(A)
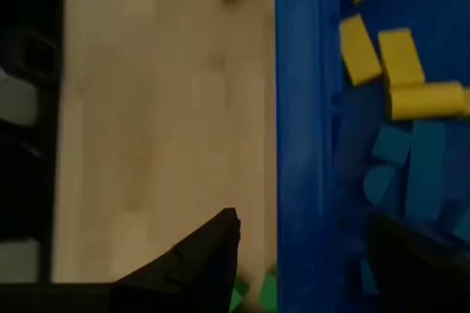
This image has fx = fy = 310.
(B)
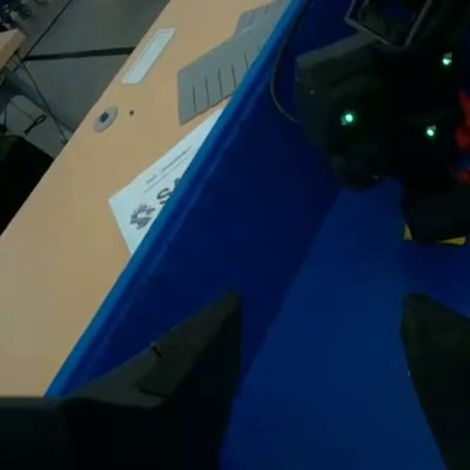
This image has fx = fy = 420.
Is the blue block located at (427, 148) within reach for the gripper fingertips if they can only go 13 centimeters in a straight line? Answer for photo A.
nope
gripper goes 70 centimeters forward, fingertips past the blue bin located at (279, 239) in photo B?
yep
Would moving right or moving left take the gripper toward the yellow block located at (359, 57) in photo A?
right
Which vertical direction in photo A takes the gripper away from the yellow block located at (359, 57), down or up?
down
